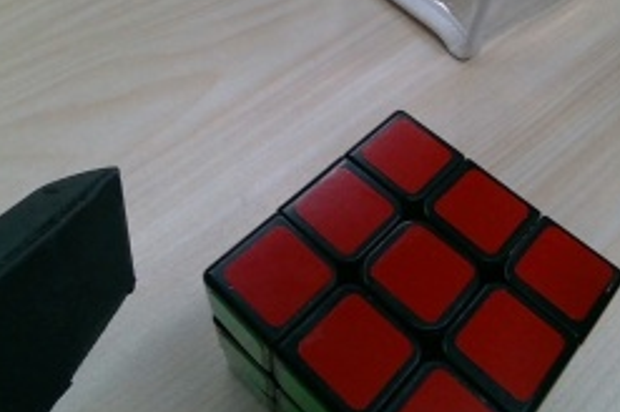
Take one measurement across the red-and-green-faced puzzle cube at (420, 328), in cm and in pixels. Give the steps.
Physical size ~ 5.6 cm
Endpoints: (271, 218), (534, 411)
Apparent size = sqrt((534 - 271)**2 + (411 - 218)**2) = 326 px
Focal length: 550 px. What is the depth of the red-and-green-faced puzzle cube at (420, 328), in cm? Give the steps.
Depth = focal length * physical size / apparent size = 550 * 5.6 / 326 = 9.4 cm
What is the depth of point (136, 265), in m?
0.16
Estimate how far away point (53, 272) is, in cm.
6.9
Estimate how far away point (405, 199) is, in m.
0.11
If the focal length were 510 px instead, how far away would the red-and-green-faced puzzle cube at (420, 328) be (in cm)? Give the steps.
Depth = focal length * physical size / apparent size = 510 * 5.6 / 326 = 8.8 cm
